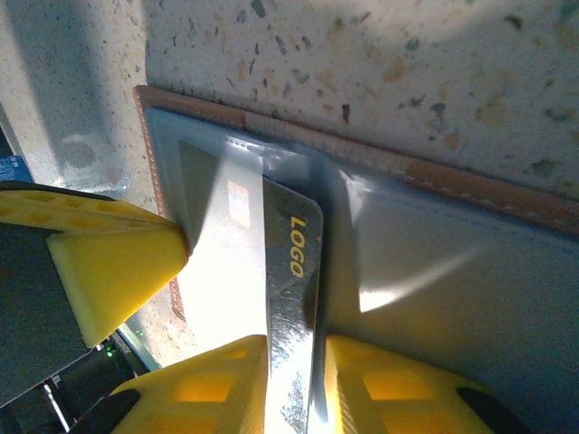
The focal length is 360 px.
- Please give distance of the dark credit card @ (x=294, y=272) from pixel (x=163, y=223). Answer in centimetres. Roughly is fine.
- approx 6 centimetres
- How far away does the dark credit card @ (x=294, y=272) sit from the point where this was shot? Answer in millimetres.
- Looks like 88 millimetres.
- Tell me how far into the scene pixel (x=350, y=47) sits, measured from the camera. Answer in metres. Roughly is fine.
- 0.06 metres, roughly.
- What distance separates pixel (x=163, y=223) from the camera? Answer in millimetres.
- Approximately 122 millimetres.
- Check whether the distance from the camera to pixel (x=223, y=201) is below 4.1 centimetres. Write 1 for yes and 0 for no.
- 0
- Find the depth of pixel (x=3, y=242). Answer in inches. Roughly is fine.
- It's about 3 inches away.
